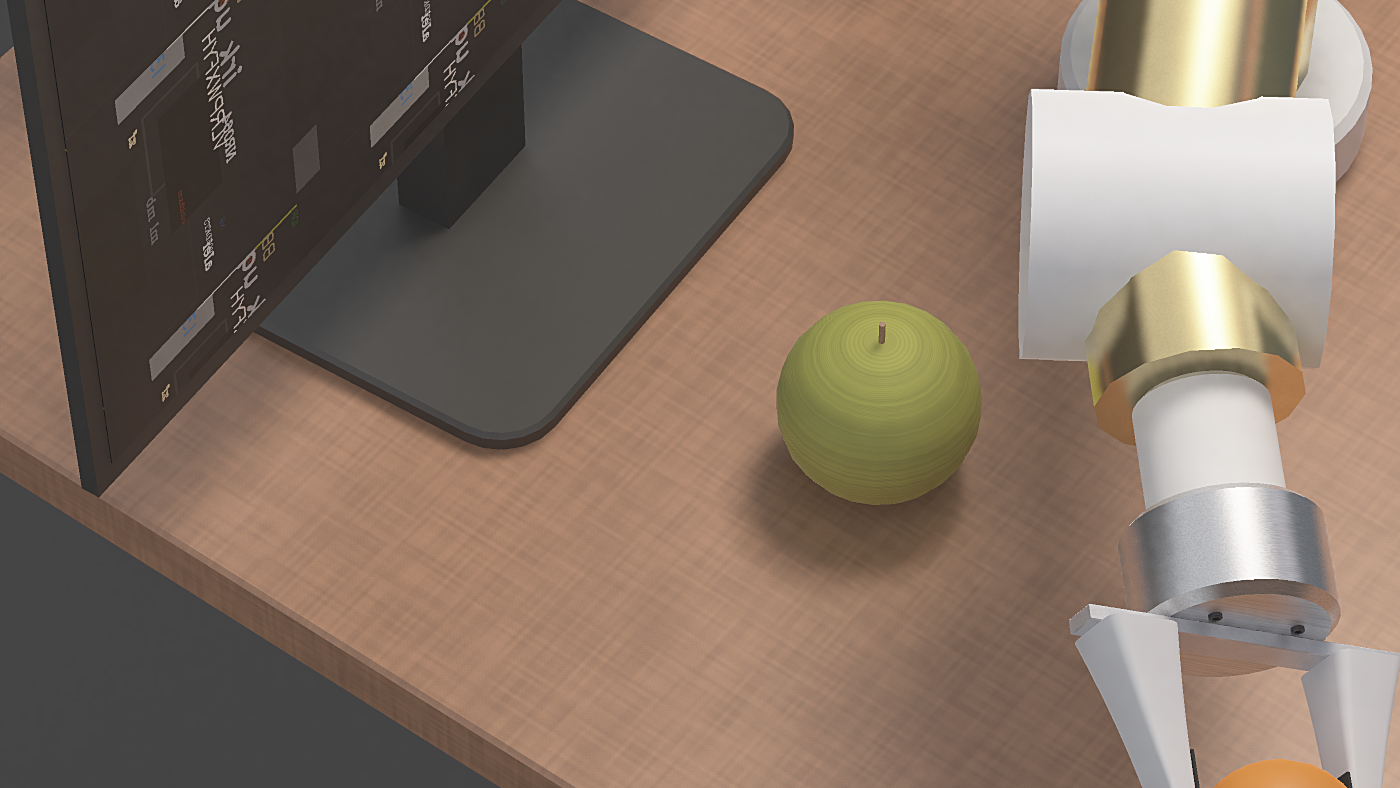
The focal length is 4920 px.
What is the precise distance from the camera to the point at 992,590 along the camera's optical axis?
189.5 centimetres

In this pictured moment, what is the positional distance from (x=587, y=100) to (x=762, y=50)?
0.083 metres

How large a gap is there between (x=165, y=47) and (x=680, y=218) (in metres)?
0.351

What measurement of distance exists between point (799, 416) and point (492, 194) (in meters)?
0.200

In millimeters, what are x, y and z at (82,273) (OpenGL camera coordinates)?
(-217, 42, -1726)

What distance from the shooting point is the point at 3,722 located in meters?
3.002

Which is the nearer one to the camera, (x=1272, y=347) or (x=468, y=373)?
(x=1272, y=347)

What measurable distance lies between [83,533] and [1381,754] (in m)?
1.542

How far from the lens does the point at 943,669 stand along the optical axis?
1.871 metres

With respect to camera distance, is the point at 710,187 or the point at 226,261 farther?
the point at 710,187

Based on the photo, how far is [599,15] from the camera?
2077mm

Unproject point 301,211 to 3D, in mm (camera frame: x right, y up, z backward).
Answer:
(-150, 69, -1853)

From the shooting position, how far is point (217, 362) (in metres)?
1.848

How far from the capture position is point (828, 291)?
1.992 metres

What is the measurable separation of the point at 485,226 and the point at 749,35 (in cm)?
16.0

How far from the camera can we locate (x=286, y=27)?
1.777 m

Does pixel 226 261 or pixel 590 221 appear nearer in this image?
pixel 226 261

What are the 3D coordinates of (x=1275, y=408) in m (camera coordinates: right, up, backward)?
(0.204, -0.005, -1.746)

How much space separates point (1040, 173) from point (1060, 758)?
0.246m

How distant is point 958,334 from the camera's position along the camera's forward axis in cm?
197.8

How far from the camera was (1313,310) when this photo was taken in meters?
1.729
